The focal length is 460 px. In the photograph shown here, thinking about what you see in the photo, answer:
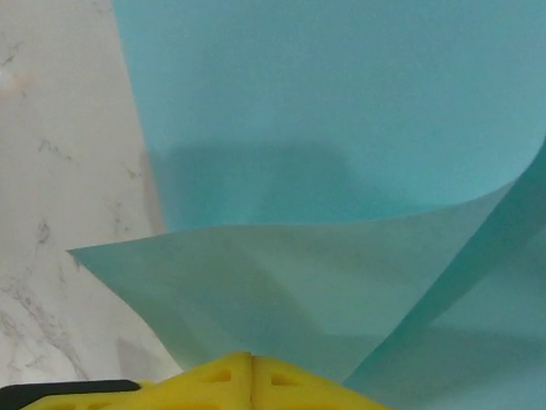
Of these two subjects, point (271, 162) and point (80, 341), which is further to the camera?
point (80, 341)

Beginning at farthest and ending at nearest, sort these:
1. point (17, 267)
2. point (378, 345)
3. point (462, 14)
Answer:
1. point (17, 267)
2. point (378, 345)
3. point (462, 14)

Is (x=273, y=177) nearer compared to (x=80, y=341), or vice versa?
(x=273, y=177)

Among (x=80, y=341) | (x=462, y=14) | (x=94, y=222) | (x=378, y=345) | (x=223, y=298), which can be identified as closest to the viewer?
(x=462, y=14)

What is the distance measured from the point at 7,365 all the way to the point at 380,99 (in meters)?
0.250

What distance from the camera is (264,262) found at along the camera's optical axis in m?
0.107

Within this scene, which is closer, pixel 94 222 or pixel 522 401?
pixel 522 401

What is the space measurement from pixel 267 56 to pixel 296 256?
4.5 centimetres

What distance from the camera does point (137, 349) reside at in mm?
153

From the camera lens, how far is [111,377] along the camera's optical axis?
16.9 centimetres

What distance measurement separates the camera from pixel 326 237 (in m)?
0.095

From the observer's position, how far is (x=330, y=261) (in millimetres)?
96

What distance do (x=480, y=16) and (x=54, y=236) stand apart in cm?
16.5

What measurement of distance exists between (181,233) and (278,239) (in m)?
0.032

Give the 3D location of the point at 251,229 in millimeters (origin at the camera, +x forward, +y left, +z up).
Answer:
(108, 5, -6)

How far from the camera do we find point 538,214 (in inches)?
2.88

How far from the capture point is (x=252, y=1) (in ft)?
0.325

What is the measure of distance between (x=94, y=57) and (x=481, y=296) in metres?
0.126

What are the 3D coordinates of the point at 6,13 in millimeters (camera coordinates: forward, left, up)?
(170, 104, 75)

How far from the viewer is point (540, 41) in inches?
2.71

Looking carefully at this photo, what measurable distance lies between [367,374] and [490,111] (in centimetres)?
5.8

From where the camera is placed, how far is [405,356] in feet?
0.301

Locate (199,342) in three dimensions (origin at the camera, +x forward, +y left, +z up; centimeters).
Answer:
(12.9, 2.1, -3.9)
